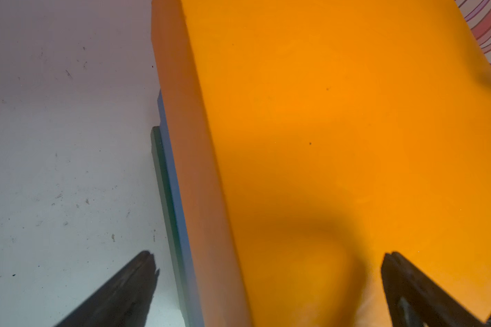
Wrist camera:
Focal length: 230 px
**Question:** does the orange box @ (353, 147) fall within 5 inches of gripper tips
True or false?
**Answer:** true

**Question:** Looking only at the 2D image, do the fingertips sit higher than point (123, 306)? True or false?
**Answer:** true

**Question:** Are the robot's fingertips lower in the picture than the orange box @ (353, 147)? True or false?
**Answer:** true

